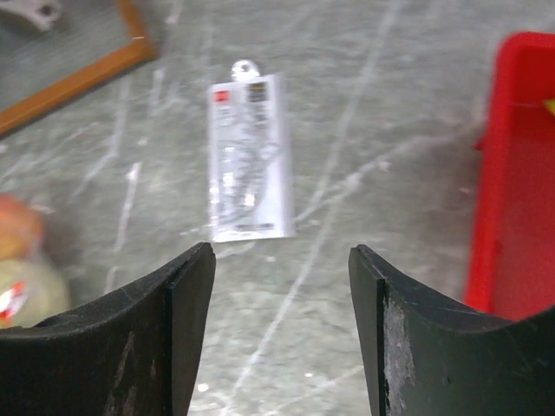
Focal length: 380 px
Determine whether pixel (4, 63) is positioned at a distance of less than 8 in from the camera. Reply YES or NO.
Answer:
NO
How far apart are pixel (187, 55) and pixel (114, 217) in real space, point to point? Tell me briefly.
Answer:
Around 7.9 in, point to point.
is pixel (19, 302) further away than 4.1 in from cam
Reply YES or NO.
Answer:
YES
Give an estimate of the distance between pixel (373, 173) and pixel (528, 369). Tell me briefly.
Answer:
Around 13.1 in.
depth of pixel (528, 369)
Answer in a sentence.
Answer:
It's about 1.5 in away.
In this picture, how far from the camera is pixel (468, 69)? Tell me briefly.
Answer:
Roughly 14.4 in.
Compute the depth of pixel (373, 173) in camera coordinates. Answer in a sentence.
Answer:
Its depth is about 14.2 in.
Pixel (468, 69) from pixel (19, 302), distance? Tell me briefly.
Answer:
Best guess: 16.8 in.
